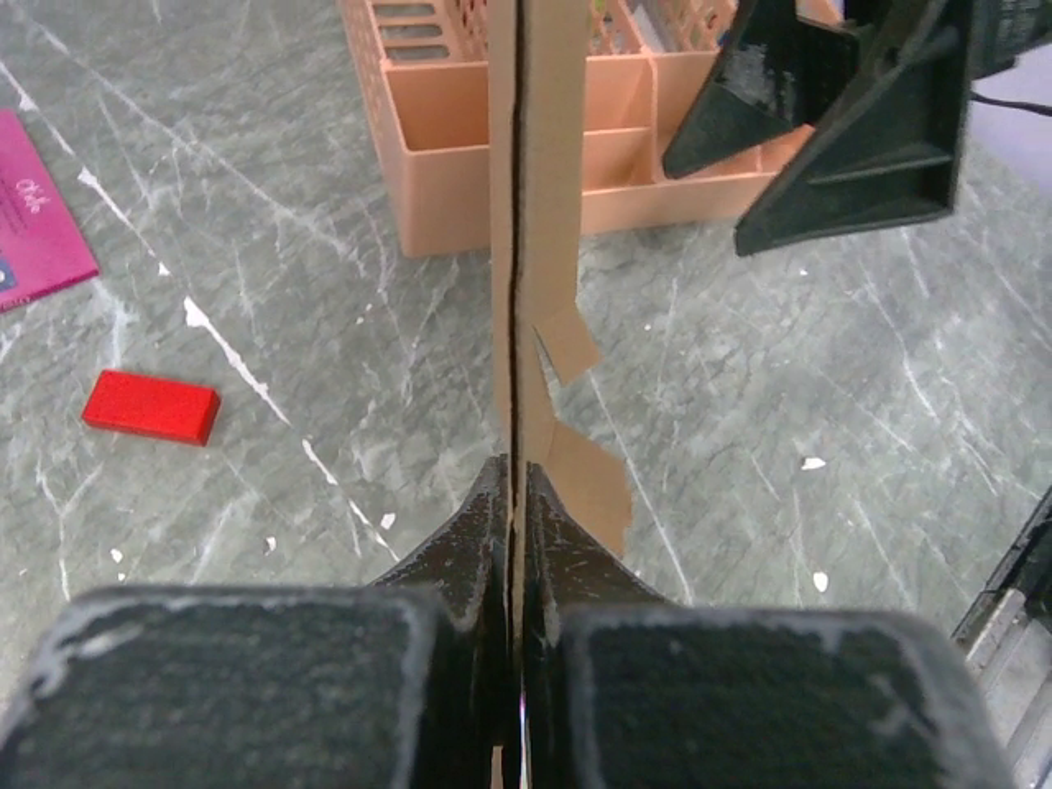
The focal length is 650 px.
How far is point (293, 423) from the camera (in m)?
0.349
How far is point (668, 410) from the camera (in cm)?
39.2
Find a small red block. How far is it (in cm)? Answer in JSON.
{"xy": [125, 403], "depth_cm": 32.4}
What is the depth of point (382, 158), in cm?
41.9
